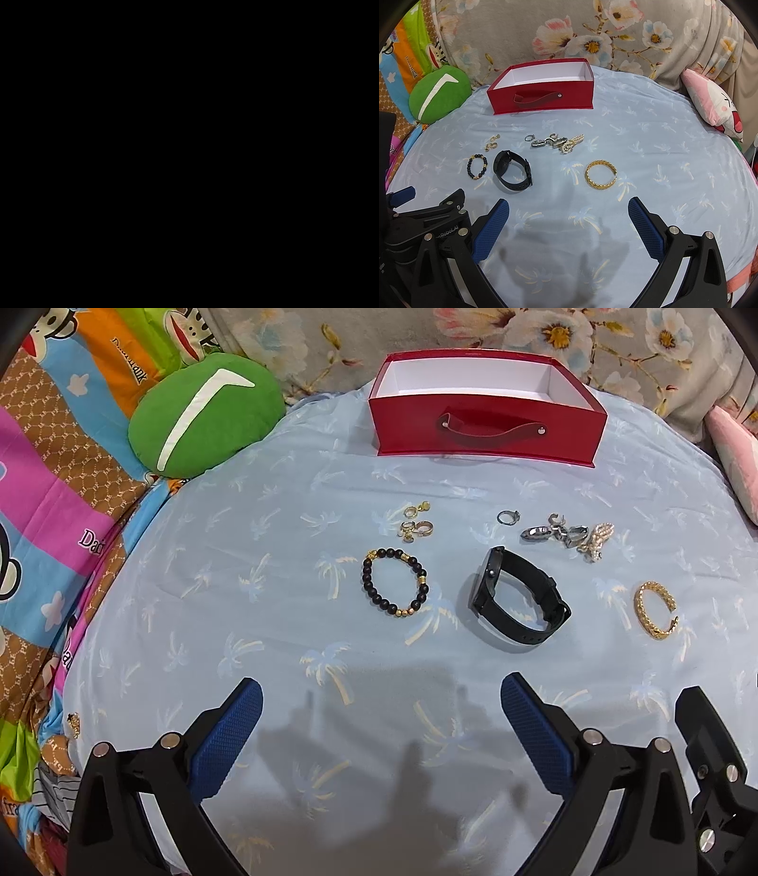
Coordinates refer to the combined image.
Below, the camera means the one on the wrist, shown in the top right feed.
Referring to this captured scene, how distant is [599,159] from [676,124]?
34.0 cm

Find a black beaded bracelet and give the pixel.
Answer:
(477, 167)

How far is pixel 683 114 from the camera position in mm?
438

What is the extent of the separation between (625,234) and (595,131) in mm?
241

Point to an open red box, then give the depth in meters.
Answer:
(542, 97), 0.372 meters

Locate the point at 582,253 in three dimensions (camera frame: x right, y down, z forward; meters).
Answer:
(0.018, 0.129, 0.171)

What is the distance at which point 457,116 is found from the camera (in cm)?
46.1

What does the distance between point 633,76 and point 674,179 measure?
1.698 ft

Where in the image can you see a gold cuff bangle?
(601, 174)

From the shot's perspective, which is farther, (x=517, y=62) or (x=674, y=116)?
(x=517, y=62)

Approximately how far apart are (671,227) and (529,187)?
8.78 inches

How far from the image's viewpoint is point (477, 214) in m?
0.21

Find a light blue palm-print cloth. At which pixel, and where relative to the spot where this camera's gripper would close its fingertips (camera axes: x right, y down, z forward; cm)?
[663, 178], offset (18.7, 0.1, 12.0)

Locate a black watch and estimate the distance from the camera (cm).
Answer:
(513,172), 26.9 cm

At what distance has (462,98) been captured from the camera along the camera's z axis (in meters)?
0.54

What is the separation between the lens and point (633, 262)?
154mm

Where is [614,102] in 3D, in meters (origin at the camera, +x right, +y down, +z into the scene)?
(0.155, -0.196, 0.464)

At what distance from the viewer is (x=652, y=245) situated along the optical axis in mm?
67

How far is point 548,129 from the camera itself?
35.6 centimetres

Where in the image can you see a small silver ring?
(530, 137)

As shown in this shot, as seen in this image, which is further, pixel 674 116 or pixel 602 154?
pixel 674 116

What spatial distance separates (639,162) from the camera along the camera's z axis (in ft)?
0.91

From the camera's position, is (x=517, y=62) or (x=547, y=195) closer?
(x=547, y=195)
